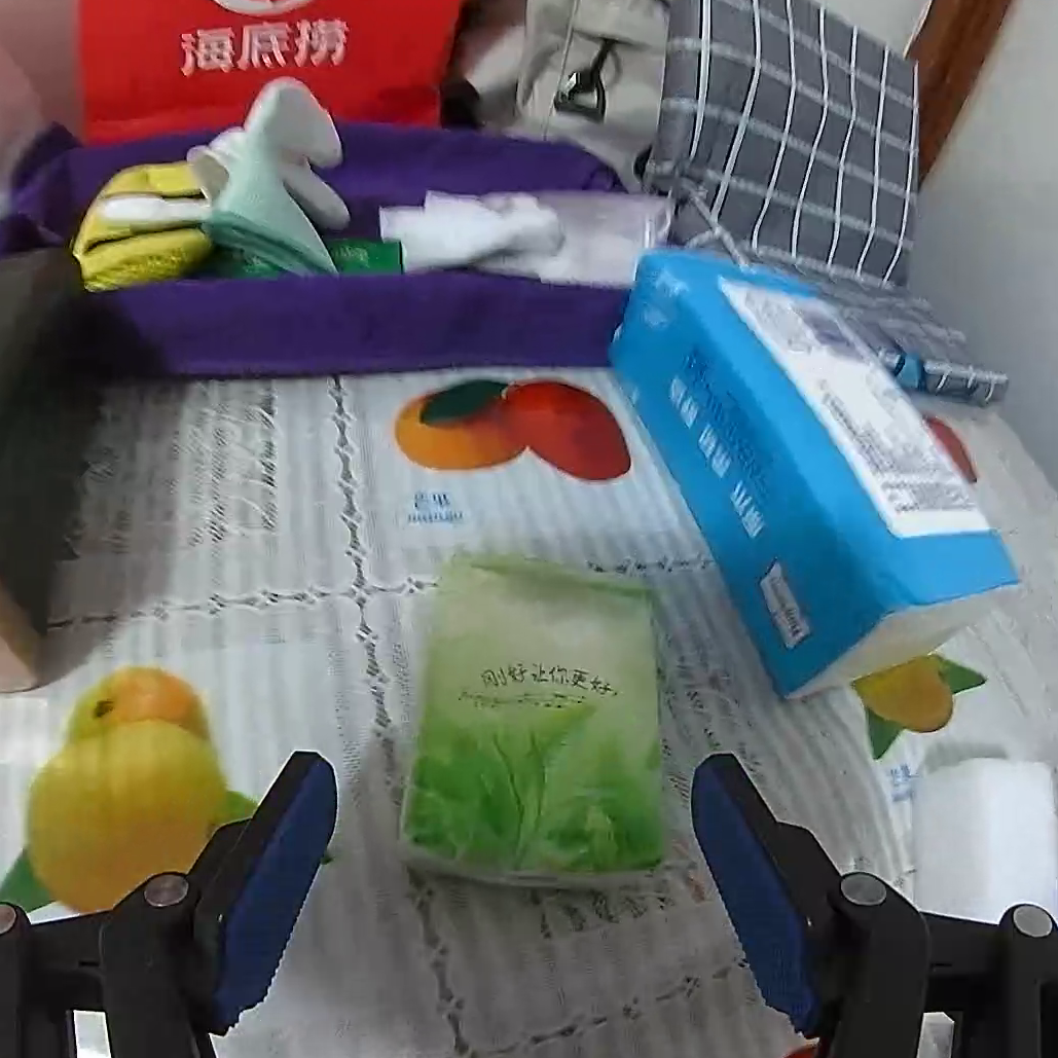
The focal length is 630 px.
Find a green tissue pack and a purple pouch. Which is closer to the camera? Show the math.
Green tissue pack: at (538, 751), depth ≈ 13.1 cm
Purple pouch: at (435, 320), depth ≈ 20.5 cm
Compare the depths: 13.1 < 20.5
Closer: green tissue pack
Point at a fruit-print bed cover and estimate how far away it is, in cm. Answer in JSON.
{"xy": [452, 1048], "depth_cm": 11.1}
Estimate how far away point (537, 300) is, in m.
0.213
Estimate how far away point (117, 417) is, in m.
0.181
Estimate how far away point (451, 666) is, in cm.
13.9
